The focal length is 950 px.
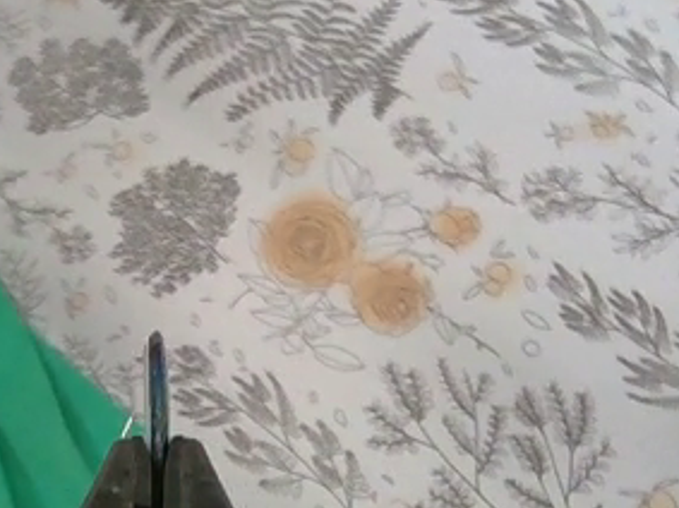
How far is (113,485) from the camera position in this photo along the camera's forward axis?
0.378ft

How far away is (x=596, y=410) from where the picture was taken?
0.35 metres

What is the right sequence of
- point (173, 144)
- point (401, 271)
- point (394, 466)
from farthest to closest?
1. point (173, 144)
2. point (401, 271)
3. point (394, 466)

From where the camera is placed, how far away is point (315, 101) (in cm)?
41.8

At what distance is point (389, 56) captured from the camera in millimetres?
422

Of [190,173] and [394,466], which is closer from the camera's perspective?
[394,466]

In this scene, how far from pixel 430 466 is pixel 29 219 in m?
0.20

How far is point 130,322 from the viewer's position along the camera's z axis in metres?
0.39

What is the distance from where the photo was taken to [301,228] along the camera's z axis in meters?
0.40

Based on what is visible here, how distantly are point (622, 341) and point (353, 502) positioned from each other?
0.11 m

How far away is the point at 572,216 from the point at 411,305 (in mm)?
70

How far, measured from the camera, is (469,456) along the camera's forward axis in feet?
1.16

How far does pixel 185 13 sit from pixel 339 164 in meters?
0.11

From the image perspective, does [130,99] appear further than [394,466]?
Yes

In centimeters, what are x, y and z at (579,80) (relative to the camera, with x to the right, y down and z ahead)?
(9.4, -6.9, 40.7)

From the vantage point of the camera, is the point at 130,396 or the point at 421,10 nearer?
the point at 130,396

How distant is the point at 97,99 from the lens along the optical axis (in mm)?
432

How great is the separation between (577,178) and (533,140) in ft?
0.08

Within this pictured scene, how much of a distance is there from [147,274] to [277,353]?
0.221 feet

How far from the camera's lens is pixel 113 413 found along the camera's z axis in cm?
37.0

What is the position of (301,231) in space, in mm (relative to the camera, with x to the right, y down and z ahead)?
(-17, -9, 395)

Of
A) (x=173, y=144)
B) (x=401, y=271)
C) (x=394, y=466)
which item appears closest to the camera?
(x=394, y=466)

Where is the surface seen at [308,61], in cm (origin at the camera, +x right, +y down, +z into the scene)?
(-1.5, -8.4, 42.6)
